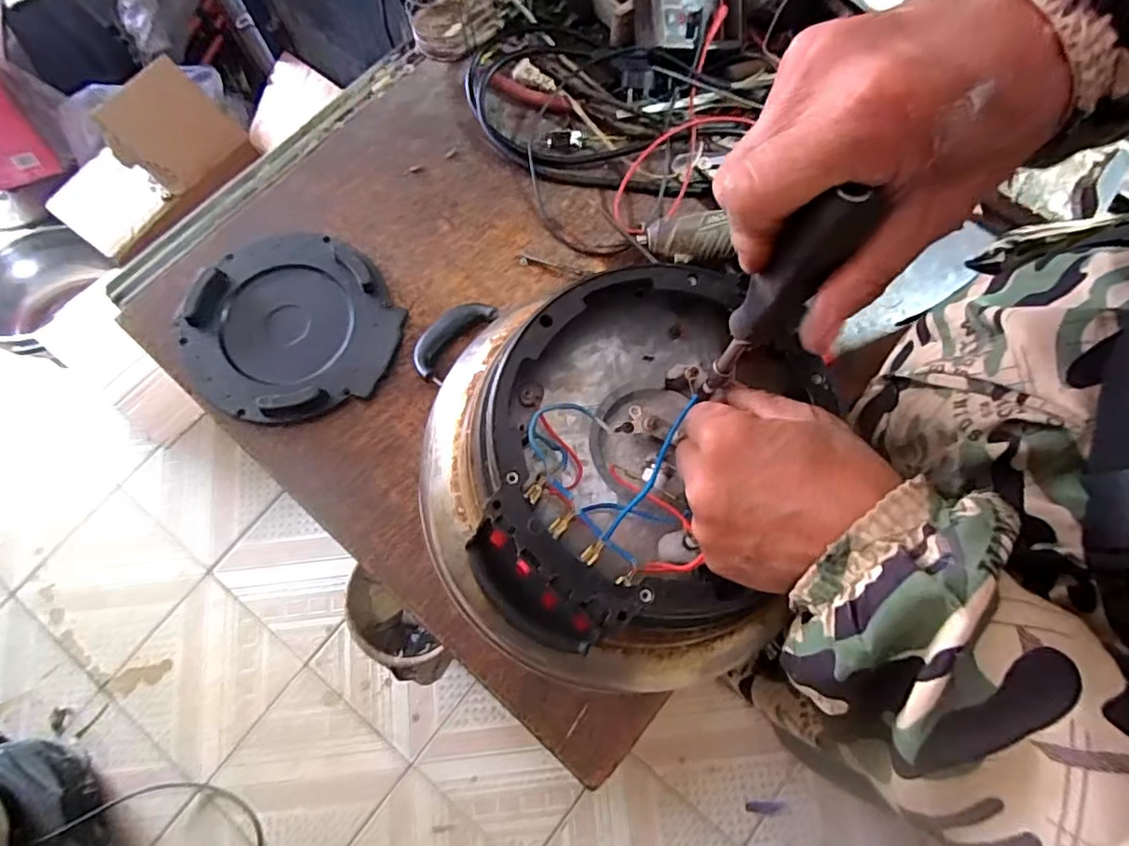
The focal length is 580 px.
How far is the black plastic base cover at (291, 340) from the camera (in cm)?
52.7
